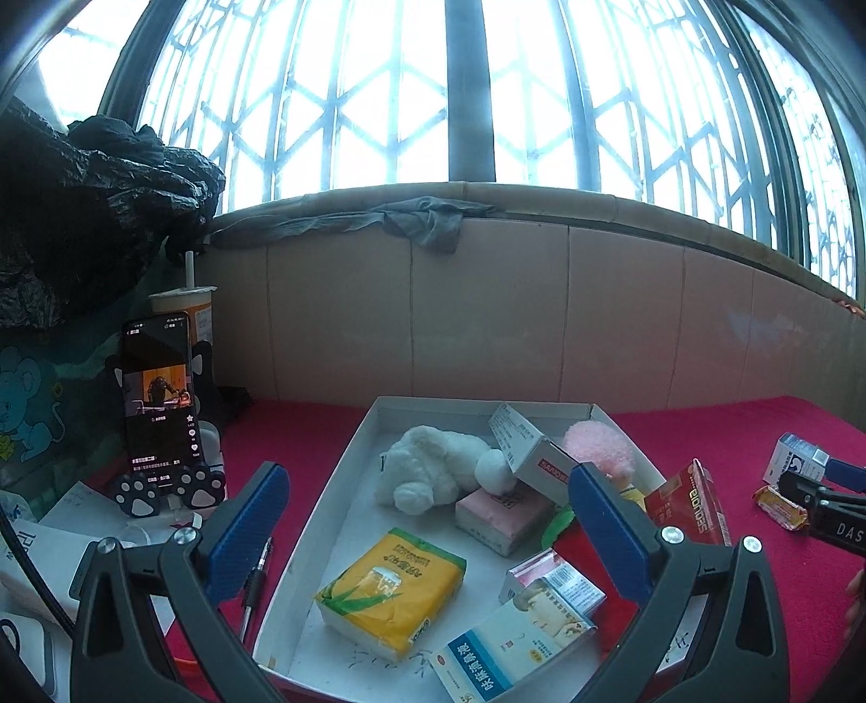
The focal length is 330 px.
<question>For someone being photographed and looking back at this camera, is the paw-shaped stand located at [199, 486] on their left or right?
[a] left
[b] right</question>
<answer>b</answer>
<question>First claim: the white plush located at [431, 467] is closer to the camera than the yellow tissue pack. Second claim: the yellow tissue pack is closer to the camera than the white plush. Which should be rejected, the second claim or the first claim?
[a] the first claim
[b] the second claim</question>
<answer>a</answer>
